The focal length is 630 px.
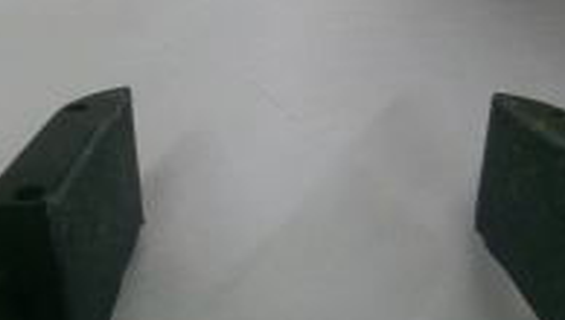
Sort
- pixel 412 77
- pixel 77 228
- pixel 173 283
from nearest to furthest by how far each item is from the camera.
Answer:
pixel 77 228 → pixel 173 283 → pixel 412 77

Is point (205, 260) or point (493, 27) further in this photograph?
point (493, 27)

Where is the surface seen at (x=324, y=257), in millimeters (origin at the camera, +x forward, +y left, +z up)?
(111, -7, -17)

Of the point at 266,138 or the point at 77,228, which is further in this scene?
the point at 266,138

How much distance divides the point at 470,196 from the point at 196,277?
53mm

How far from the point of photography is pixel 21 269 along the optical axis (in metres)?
0.07

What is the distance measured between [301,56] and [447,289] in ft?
0.18

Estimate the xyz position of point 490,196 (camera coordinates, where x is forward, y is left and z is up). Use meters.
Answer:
(0.100, -0.033, -0.006)

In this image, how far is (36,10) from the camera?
12.8cm

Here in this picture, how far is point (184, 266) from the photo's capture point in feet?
0.35

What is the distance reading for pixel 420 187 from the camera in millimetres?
119

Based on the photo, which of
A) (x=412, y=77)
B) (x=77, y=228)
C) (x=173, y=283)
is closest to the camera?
(x=77, y=228)

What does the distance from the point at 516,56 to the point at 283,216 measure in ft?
0.21

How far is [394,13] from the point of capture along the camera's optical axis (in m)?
0.14

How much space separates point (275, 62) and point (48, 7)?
48mm

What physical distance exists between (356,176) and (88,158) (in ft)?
0.18

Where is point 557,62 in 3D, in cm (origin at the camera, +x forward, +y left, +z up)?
(13.5, -5.8, 2.1)

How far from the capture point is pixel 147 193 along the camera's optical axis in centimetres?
11.3

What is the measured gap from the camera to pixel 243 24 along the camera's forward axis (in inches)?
5.18

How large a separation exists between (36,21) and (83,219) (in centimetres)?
6.9

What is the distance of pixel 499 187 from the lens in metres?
0.10

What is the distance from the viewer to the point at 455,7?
13.9 cm
